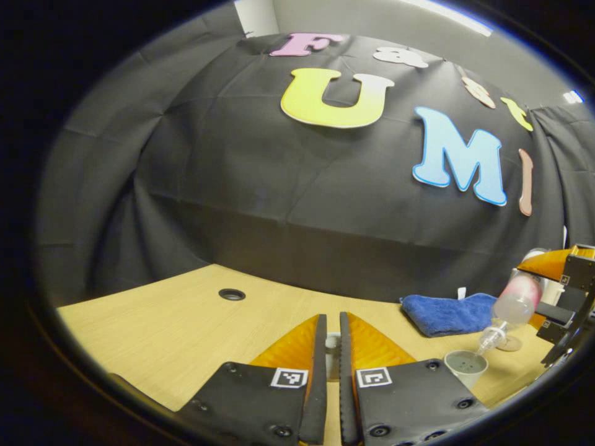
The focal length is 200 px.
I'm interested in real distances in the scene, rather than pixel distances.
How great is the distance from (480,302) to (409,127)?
0.635 m

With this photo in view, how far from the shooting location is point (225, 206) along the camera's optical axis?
51.5 cm

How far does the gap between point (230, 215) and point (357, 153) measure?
38.9 cm

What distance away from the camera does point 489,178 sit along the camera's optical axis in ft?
1.284

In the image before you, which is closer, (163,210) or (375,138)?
(375,138)

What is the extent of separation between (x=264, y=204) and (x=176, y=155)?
1.304 feet

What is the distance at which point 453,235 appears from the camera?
422 mm

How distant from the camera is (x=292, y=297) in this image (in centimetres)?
42.9

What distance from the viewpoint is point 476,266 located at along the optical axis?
40.0cm

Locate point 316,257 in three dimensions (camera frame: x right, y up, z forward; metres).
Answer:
(0.046, -0.098, 0.489)

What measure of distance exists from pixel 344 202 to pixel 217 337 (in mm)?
422

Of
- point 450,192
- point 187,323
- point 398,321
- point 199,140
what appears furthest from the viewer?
point 199,140

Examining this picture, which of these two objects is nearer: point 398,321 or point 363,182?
point 398,321

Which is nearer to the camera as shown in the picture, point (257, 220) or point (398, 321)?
point (398, 321)

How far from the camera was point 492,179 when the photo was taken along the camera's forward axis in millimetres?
389

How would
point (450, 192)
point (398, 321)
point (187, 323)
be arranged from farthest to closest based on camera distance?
point (450, 192) → point (398, 321) → point (187, 323)

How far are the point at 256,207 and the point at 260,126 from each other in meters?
0.267

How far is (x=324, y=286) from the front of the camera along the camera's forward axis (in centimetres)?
49.0

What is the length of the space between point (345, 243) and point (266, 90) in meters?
0.600

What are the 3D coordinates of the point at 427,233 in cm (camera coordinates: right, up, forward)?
(33.9, -3.1, 43.8)

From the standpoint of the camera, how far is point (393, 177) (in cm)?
46.2

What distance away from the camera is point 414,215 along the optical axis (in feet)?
1.465

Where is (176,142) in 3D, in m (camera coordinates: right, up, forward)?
(-0.442, 0.316, 0.550)
